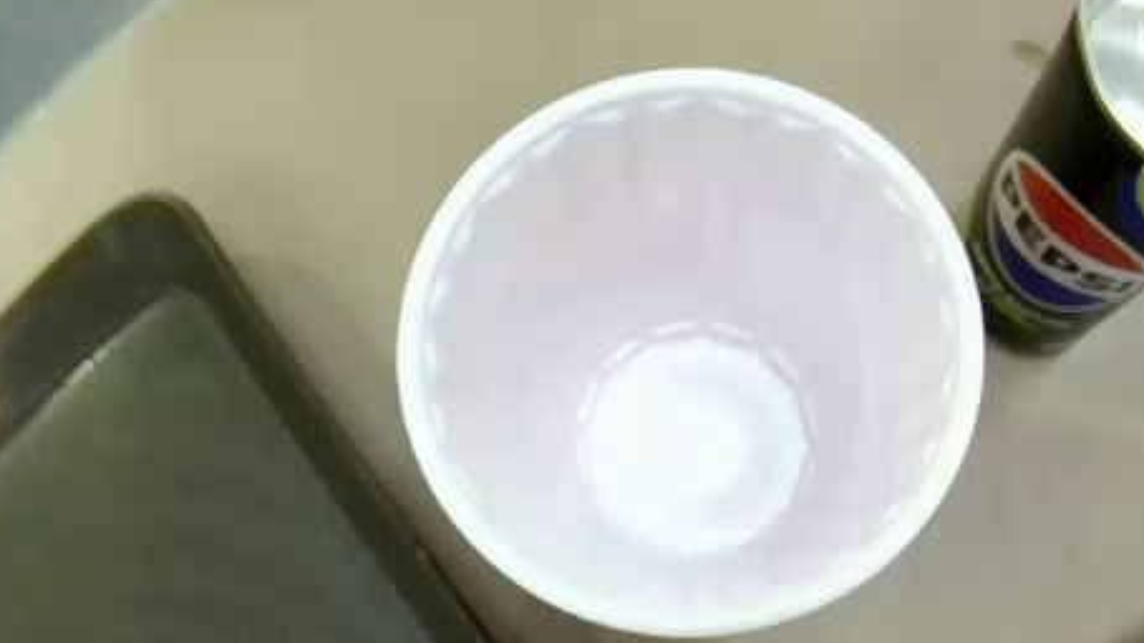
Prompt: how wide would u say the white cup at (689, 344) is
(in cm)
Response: 9.7 cm

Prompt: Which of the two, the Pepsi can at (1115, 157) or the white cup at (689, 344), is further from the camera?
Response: the white cup

